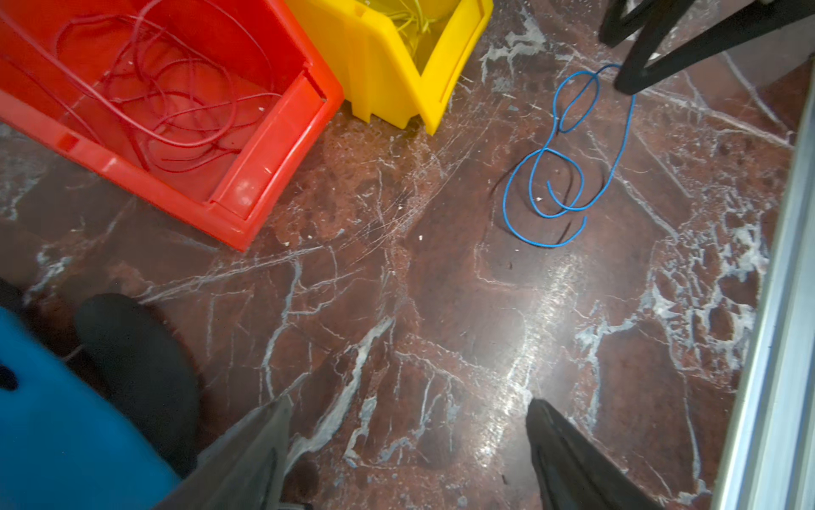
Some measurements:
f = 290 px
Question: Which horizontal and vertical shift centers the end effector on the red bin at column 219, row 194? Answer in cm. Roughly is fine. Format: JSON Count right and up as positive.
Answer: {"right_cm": -10, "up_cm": 5}

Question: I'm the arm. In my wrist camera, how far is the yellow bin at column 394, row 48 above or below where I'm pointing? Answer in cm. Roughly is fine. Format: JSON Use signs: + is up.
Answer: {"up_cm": 11}

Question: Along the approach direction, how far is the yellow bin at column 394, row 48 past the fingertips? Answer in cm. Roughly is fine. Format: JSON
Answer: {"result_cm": 12}

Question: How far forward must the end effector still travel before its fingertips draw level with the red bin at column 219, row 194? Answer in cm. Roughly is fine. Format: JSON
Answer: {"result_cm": 9}

